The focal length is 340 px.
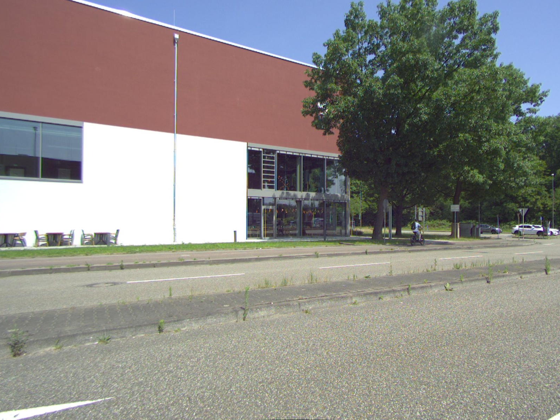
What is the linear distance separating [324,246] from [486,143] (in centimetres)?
1210

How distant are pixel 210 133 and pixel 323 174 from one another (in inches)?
406

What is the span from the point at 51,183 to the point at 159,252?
1102cm

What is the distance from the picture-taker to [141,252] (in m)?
14.3

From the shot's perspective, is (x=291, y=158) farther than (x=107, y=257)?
Yes

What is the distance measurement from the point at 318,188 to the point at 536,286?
95.0 ft

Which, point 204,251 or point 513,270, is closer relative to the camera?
point 513,270

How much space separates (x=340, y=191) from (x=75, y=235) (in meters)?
20.3

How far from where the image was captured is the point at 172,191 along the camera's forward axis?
24070 millimetres

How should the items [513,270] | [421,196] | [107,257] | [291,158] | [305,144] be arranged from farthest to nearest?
[421,196], [291,158], [305,144], [107,257], [513,270]

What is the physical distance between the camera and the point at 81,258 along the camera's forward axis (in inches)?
498

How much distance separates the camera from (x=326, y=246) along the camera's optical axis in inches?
716

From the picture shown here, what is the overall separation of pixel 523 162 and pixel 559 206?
4168cm

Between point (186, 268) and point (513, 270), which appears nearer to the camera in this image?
point (513, 270)

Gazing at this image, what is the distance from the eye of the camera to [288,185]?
34.4 metres

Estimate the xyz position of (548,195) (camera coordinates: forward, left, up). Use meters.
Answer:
(66.13, -53.53, 2.87)

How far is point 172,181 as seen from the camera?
2405 centimetres

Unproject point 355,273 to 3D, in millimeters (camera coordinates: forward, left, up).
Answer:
(9133, -2029, -1627)

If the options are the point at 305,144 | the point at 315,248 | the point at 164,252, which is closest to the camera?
the point at 164,252

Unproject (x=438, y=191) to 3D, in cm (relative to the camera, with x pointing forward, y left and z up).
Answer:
(4123, -1942, 222)

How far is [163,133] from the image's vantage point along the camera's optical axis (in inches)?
942

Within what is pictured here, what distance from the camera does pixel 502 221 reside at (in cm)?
6847

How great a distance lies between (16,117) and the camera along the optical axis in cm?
2014
